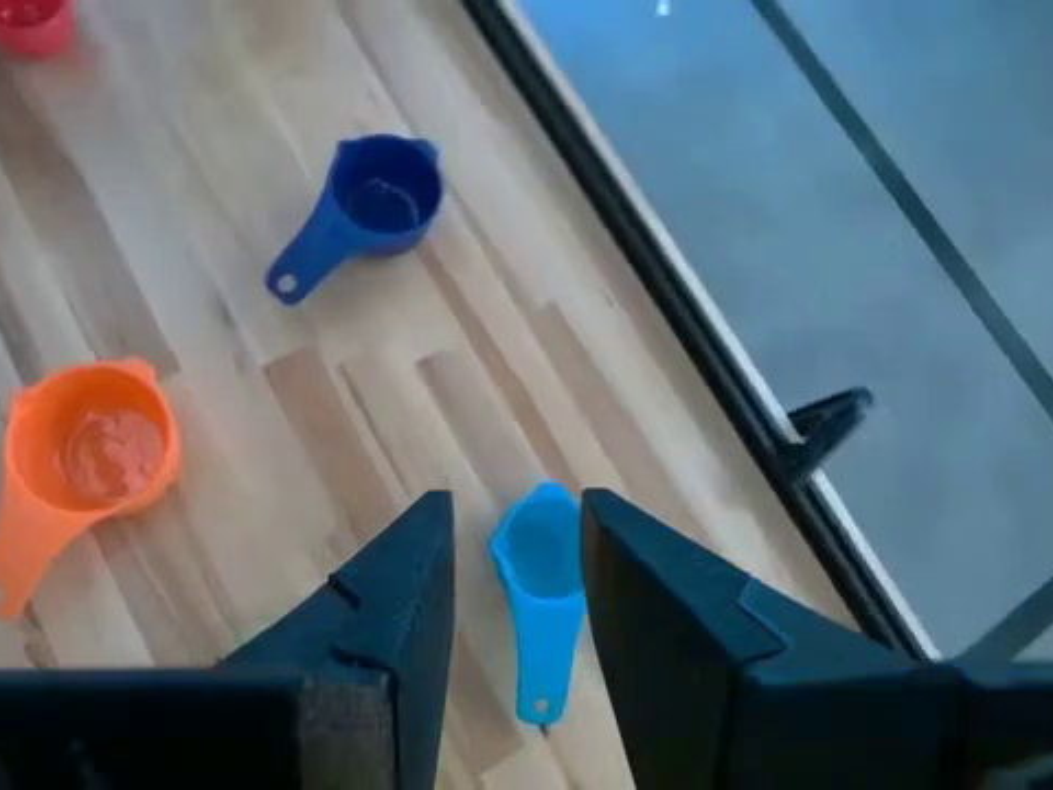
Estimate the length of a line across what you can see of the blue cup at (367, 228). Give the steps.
Physical size: about 6.2 cm
Endpoints: (319, 201), (404, 249)
Size in the image = sqrt((404 - 319)^2 + (249 - 201)^2) = 98 px
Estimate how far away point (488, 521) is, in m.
0.469
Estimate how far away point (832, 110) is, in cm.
174.8
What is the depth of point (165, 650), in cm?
41.4
